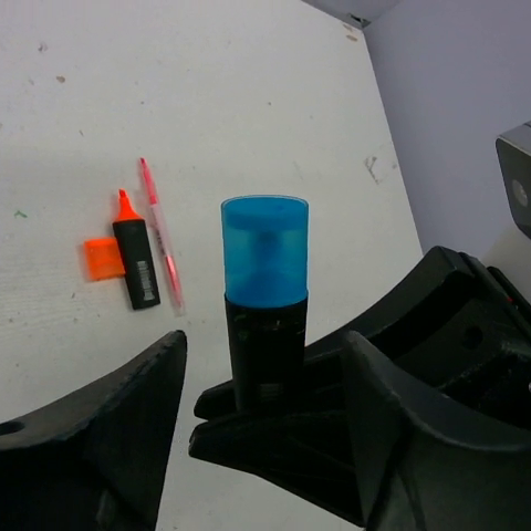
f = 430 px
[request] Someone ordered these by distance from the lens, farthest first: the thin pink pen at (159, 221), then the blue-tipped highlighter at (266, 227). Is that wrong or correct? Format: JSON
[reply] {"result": "correct"}
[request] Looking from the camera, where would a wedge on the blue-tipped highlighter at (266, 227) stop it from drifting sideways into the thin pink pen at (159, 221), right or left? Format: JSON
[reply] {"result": "left"}
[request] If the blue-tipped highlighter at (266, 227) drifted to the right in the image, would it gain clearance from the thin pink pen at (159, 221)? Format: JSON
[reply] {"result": "yes"}
